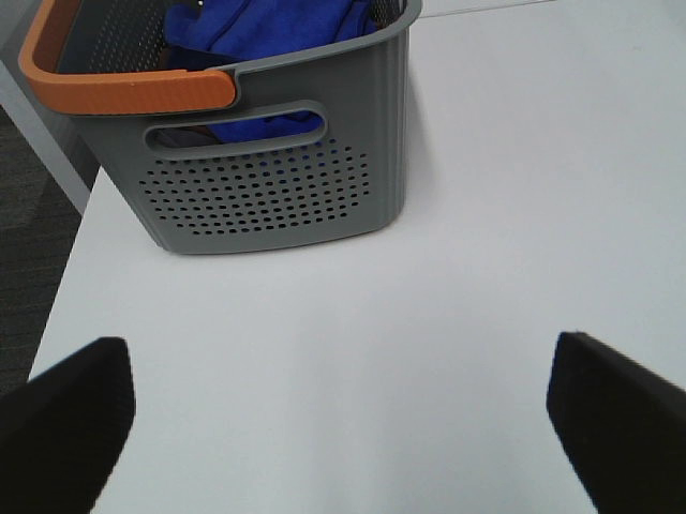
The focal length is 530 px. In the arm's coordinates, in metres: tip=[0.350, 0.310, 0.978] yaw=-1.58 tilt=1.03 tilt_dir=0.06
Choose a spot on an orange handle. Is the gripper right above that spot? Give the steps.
Orange handle: at (118, 91)
Where the gripper would land: below the image
Gap right in the image: about -0.138 m
Gap up in the image: about 0.210 m
Image right, in the arm's axes = (cos(yaw), sin(yaw)) = (cos(-1.58), sin(-1.58)) = (-0.009, -1.000)
Image up, in the arm's axes = (-sin(yaw), cos(yaw)) = (1.000, -0.009)
Move = gap right * image right + gap up * image up = -0.138 * (-0.009, -1.000) + 0.210 * (1.000, -0.009) = (0.211, 0.136) m
Target = tip + move = (0.350, 0.310) + (0.211, 0.136) = (0.561, 0.446) m
Distance to move = sqrt(0.211^2 + 0.136^2) = 0.251 m
Lined up (within 0.02 m)? 0.251 >= 0.02, so no
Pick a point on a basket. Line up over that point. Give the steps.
Basket: at (268, 193)
Where the gripper would land: below the image
Gap right in the image: about -0.070 m
Gap up in the image: about 0.219 m
Image right, in the arm's axes = (cos(yaw), sin(yaw)) = (cos(-1.58), sin(-1.58)) = (-0.009, -1.000)
Image up, in the arm's axes = (-sin(yaw), cos(yaw)) = (1.000, -0.009)
Move = gap right * image right + gap up * image up = -0.070 * (-0.009, -1.000) + 0.219 * (1.000, -0.009) = (0.220, 0.068) m
Target = tip + move = (0.350, 0.310) + (0.220, 0.068) = (0.570, 0.378) m
Distance to move = sqrt(0.220^2 + 0.068^2) = 0.230 m
Lined up to begin with (within 0.02 m)? 0.230 >= 0.02, so no
